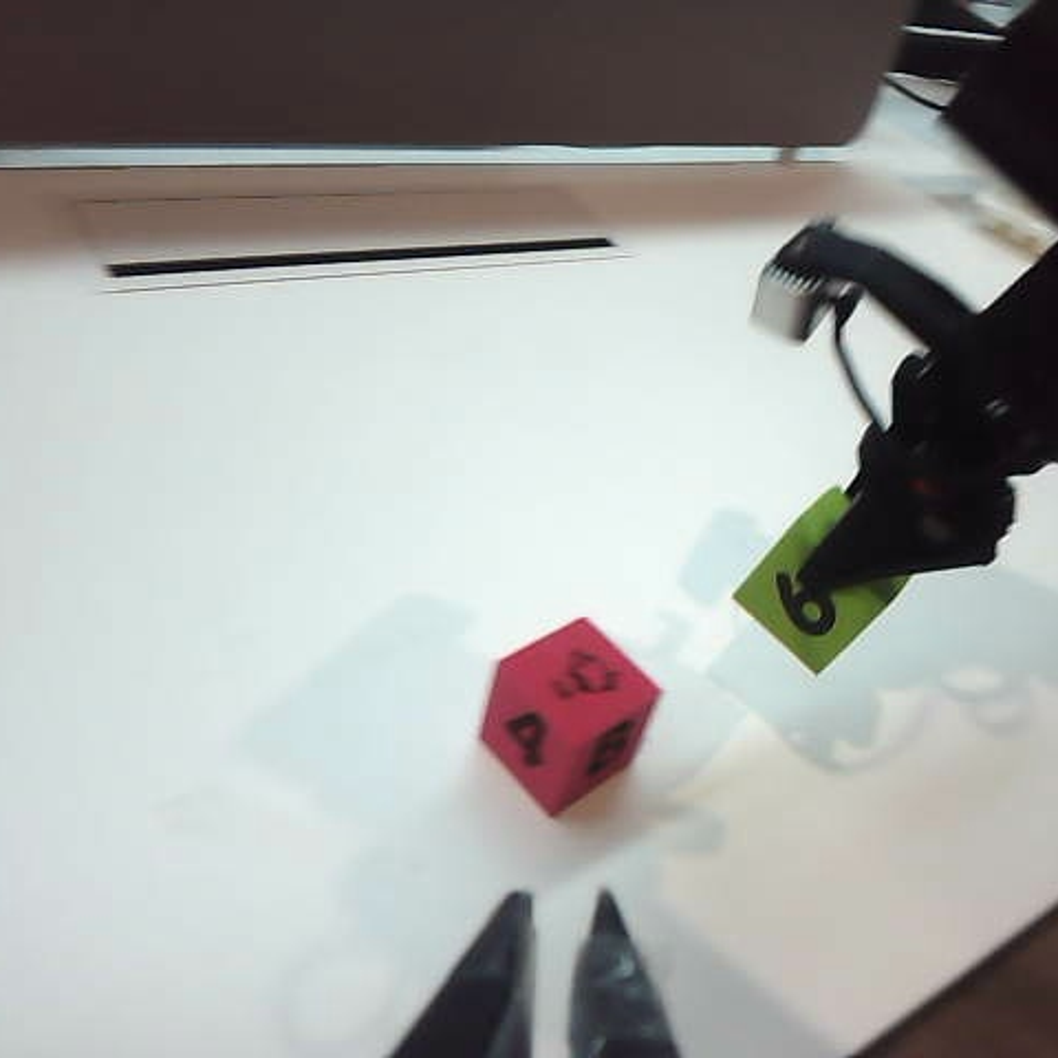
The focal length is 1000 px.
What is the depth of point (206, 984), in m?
0.336
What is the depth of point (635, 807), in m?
0.430
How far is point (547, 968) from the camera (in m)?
0.370
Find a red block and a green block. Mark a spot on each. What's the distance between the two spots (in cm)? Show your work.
Red block: pixel (569, 699), depth ≈ 39.9 cm
Green block: pixel (814, 627), depth ≈ 42.5 cm
Gap across the image ≈ 10.5 cm
Depth gap = 42.5 - 39.9 = 2.6 cm
Straight-line distance = sqrt(gap across the image^2 + depth gap^2) = sqrt(10.5^2 + 2.6^2) = 10.8 cm
